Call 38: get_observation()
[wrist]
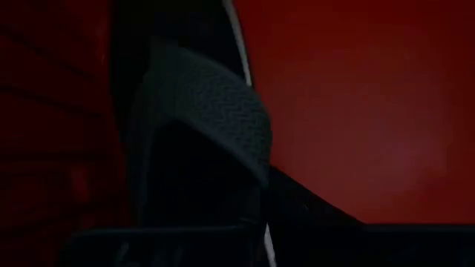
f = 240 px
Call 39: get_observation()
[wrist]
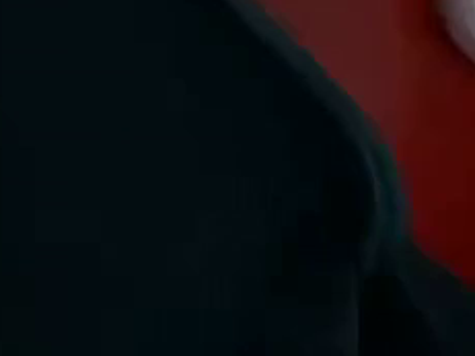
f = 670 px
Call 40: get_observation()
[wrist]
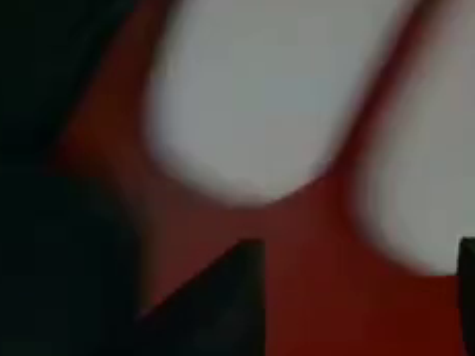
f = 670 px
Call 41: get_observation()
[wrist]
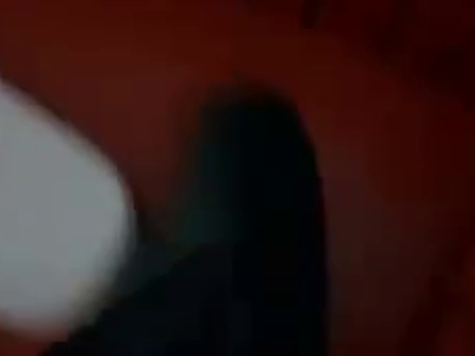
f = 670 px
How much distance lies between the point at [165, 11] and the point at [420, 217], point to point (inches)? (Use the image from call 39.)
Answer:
8.1
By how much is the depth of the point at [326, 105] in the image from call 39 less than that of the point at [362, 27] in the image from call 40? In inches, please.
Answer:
5.0
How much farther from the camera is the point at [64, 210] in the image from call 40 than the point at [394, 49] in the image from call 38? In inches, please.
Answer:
1.9
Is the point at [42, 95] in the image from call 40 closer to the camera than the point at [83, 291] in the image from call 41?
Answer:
yes
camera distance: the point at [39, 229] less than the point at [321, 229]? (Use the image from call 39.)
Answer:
no
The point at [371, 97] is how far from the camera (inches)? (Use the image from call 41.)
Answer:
11.0
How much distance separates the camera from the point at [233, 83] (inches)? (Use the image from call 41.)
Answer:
11.2
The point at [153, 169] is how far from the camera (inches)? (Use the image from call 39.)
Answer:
5.4
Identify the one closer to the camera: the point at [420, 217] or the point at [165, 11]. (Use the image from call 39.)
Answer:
point at [165, 11]
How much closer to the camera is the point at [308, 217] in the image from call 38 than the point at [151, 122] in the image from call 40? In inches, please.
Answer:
6.8
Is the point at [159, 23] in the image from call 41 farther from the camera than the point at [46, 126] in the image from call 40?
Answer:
yes
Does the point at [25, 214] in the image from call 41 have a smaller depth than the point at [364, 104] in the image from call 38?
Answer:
no
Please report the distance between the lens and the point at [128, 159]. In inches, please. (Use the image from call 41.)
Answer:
11.0
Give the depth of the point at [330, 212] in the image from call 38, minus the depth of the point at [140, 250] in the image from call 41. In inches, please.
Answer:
-8.0
